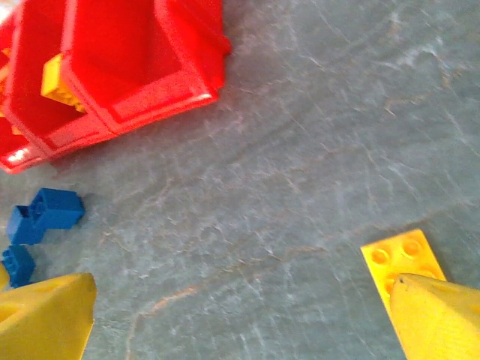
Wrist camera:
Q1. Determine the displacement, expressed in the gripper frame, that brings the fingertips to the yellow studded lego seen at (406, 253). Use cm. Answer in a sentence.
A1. Shift 8cm right, 3cm down and 5cm forward.

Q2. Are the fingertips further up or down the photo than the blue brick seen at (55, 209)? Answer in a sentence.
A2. The fingertips are further down in the photo.

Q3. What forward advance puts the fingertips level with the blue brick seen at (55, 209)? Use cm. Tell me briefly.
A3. 19cm forward.

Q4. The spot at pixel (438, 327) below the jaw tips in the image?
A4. Yes.

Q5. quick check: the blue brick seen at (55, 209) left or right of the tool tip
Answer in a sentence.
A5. I'd say left.

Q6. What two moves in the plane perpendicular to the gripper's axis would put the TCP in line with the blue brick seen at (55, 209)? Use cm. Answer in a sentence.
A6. The gripper should go 20cm left and 9cm down.

